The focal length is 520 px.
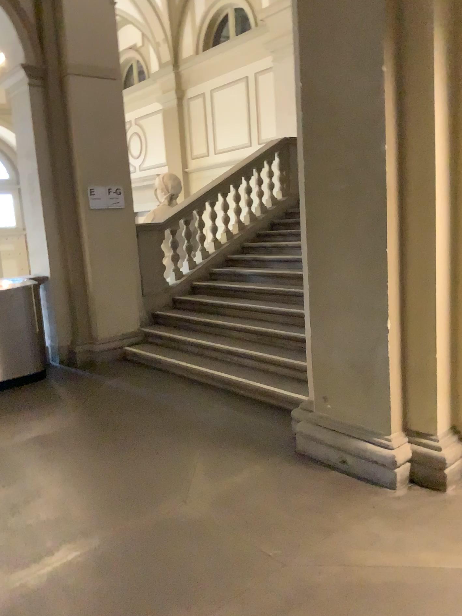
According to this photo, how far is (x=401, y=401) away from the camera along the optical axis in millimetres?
2846

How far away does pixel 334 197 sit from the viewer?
9.54 feet

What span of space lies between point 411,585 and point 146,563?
110 cm

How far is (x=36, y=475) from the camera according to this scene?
325cm

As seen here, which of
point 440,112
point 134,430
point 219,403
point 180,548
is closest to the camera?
point 180,548

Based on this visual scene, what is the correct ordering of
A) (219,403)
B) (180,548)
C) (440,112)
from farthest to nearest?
1. (219,403)
2. (440,112)
3. (180,548)

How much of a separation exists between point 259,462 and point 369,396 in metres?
0.79

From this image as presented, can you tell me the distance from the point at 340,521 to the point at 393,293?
3.82 ft

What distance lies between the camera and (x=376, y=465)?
2.86m

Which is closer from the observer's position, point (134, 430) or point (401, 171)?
point (401, 171)

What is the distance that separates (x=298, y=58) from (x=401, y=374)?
1.85m

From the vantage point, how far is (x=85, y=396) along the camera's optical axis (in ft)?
15.4

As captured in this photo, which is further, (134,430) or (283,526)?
(134,430)

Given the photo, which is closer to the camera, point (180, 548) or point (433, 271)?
point (180, 548)

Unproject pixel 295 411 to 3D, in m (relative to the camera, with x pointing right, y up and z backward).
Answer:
(0.42, -0.67, -3.39)

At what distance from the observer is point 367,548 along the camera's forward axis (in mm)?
2307

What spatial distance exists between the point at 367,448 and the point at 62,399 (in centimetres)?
284

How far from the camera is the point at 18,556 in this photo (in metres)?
2.44

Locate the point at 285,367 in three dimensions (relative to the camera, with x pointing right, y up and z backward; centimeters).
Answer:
(48, -51, -456)

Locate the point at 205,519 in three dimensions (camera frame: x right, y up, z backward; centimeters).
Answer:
(-13, -105, -261)

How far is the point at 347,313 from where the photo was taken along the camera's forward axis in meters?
2.98

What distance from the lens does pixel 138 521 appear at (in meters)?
2.63

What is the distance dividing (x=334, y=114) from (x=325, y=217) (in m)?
0.55
